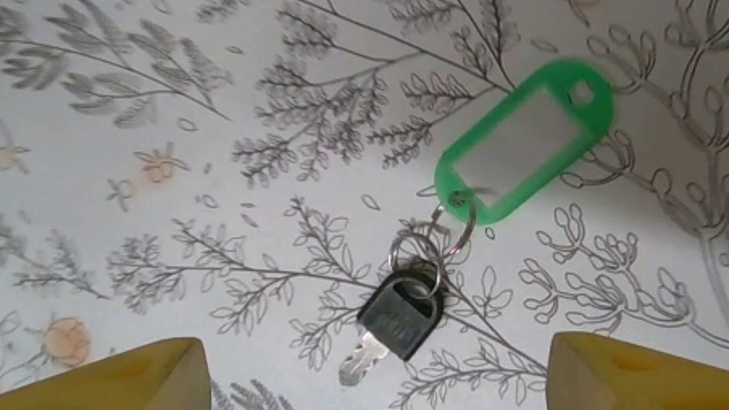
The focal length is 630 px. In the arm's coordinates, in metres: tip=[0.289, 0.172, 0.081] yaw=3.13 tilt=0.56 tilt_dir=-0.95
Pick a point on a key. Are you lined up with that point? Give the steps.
Key: pixel (397, 323)
Spot straight below the gripper: (471, 263)
Gap right in the image ≈ -0.019 m
Gap up in the image ≈ -0.015 m
Image right, in the arm's axes = (cos(yaw), sin(yaw)) = (cos(3.13), sin(3.13)) = (-1.000, 0.012)
Image up, in the arm's axes = (-sin(yaw), cos(yaw)) = (-0.012, -1.000)
Move = gap right * image right + gap up * image up = -0.019 * (-1.000, 0.012) + (-0.015) * (-0.012, -1.000) = (0.019, 0.015) m
New position = tip + move = (0.289, 0.172) + (0.019, 0.015) = (0.308, 0.187) m
Length of the move = sqrt(0.019^2 + 0.015^2) = 0.024 m
Lined up (within 0.02 m)? 0.024 >= 0.02, so no
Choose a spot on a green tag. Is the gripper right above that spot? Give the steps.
Green tag: pixel (536, 142)
Spot straight below the gripper: (471, 263)
Gap right in the image ≈ 0.017 m
Gap up in the image ≈ 0.031 m
Image right, in the arm's axes = (cos(yaw), sin(yaw)) = (cos(3.13), sin(3.13)) = (-1.000, 0.012)
Image up, in the arm's axes = (-sin(yaw), cos(yaw)) = (-0.012, -1.000)
Move = gap right * image right + gap up * image up = 0.017 * (-1.000, 0.012) + 0.031 * (-0.012, -1.000) = (-0.017, -0.031) m
New position = tip + move = (0.289, 0.172) + (-0.017, -0.031) = (0.272, 0.141) m
Length of the move = sqrt((-0.017)^2 + (-0.031)^2) = 0.035 m
Lined up (within 0.02 m)? 0.035 >= 0.02, so no
